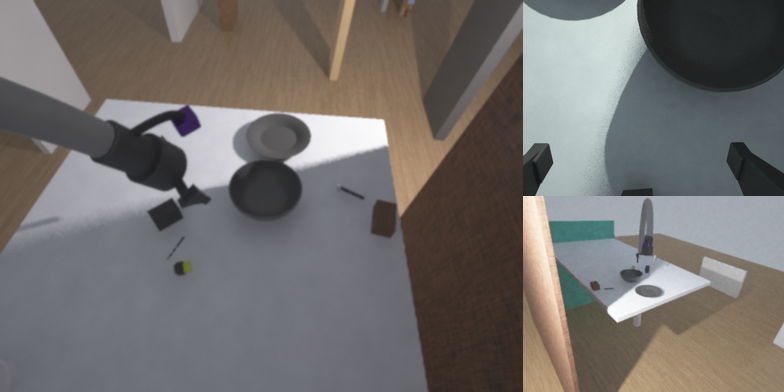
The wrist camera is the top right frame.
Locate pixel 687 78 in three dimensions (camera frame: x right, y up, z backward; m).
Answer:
(0.034, 0.019, -0.195)

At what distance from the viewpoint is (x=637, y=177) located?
20.5 cm

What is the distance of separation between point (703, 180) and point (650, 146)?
6.6cm

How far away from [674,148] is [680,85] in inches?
2.71

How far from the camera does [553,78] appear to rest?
21.8 cm

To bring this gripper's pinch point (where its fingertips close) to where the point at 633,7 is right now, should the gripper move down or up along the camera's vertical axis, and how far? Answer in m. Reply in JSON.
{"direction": "up", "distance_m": 0.141}

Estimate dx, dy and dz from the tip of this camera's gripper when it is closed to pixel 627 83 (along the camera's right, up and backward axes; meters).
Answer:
(-0.022, 0.050, -0.099)

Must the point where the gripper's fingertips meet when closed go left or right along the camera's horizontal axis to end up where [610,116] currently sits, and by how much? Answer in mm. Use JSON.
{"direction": "left", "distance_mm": 40}

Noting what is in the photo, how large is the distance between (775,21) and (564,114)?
24.3 centimetres

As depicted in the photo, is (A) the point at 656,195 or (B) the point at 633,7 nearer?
(A) the point at 656,195

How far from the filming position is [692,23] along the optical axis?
22.7 cm

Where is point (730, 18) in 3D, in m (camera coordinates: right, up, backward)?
(0.090, 0.093, -0.228)

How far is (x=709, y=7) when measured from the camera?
23.0cm

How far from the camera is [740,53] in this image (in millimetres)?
219

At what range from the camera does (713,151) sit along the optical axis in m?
0.211

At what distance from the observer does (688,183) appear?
8.08 inches

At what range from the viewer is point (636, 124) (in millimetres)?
213

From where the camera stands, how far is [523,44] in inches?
8.76

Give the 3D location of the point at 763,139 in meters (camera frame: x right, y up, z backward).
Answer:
(0.121, -0.045, -0.214)

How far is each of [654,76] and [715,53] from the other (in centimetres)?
7.4

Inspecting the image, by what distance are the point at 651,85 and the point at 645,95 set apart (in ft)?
0.046

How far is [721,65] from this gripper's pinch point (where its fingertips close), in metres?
0.147

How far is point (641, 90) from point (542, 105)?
0.358ft
